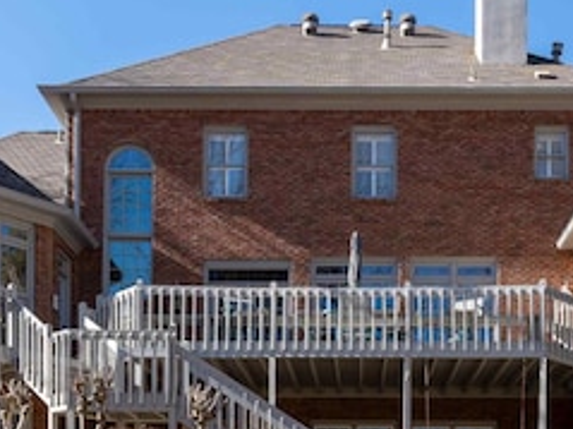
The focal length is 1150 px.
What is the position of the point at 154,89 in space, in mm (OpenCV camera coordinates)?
(-2341, -2215, 20783)

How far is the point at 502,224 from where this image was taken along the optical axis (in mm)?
20575

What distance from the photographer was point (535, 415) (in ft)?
66.7

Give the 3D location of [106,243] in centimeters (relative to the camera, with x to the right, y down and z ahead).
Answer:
(-325, 53, 2097)

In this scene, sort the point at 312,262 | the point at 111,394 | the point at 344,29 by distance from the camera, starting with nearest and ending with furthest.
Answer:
the point at 111,394 < the point at 312,262 < the point at 344,29

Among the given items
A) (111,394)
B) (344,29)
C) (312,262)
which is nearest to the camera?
(111,394)

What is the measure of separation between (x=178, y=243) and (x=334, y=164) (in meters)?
3.16

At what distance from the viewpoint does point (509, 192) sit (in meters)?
20.6

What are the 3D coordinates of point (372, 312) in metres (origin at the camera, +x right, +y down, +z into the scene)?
(1.28, 1.45, 16.89)

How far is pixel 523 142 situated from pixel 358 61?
11.9 feet

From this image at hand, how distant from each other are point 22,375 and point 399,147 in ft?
27.0

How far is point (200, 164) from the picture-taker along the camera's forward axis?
21.0 meters

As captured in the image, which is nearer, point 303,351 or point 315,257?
point 303,351

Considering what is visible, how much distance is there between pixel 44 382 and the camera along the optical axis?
51.4ft

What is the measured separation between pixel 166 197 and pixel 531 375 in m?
7.22

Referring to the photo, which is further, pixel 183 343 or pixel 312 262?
pixel 312 262

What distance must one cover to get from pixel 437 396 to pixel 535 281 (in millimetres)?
2722

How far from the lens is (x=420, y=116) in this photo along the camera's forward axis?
68.6 ft

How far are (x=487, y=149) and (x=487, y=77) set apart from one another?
140 cm

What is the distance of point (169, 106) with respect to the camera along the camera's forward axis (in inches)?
828

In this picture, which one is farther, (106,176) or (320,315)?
(106,176)

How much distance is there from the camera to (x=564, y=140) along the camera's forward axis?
20807 mm

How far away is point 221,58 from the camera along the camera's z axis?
2221 cm
